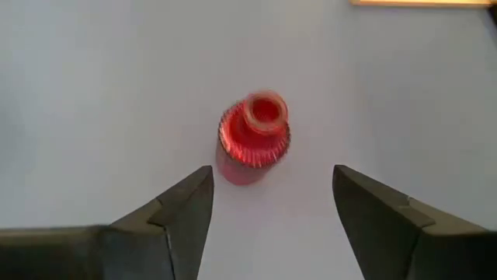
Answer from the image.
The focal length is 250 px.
How far away from the fingertips is the ribbed red vase? A rough figure will do. Use a full sentence. -> From the end effector fingertips to the ribbed red vase it is 0.08 m.
